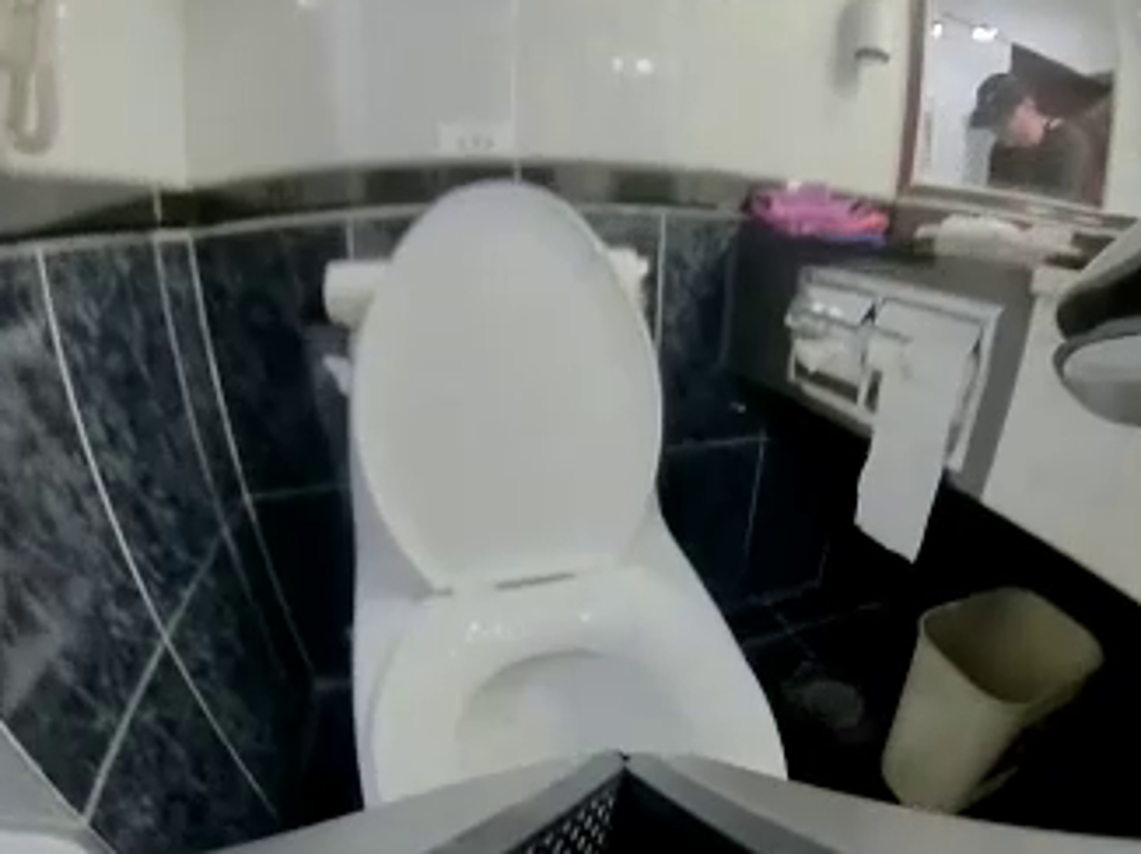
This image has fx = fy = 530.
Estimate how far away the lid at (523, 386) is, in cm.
61.2
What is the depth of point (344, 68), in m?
0.548
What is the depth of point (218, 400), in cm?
67.4
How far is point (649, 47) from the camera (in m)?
0.650
